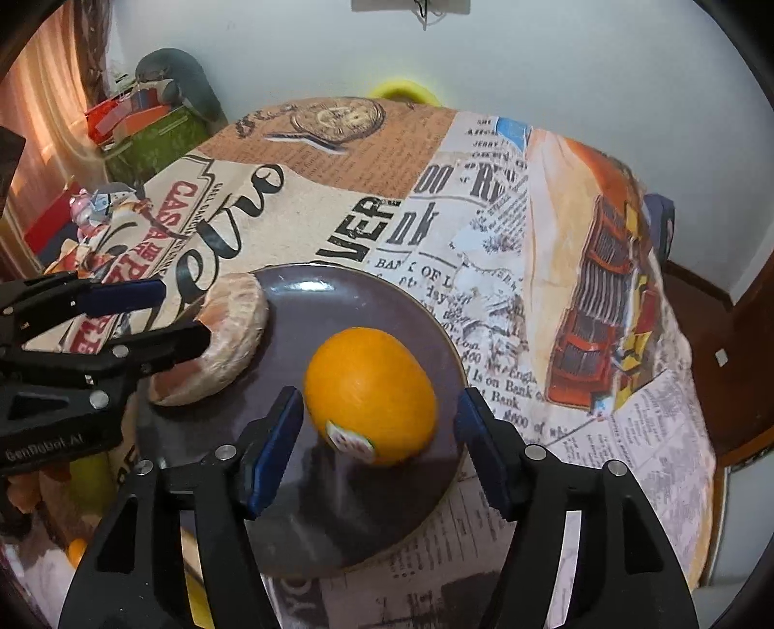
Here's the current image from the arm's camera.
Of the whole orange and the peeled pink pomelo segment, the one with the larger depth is the peeled pink pomelo segment.
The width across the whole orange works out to 0.052 m.
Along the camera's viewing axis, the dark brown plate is 0.113 m out.
